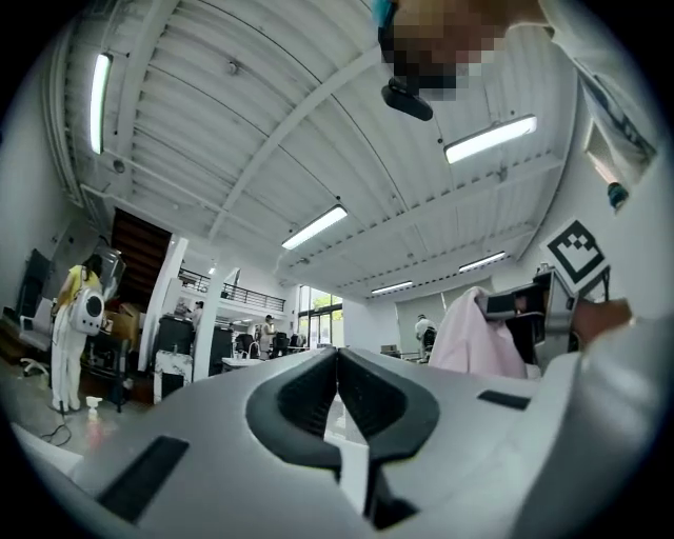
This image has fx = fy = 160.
| closer to camera (pixel [415, 199] vs pixel [331, 334]) | pixel [415, 199] |
| closer to camera (pixel [389, 204] vs pixel [341, 174]) | pixel [341, 174] |
| closer to camera (pixel [288, 232] vs pixel [337, 332]) | pixel [288, 232] |
| estimated depth of pixel [431, 158] (m) | 1.48 |
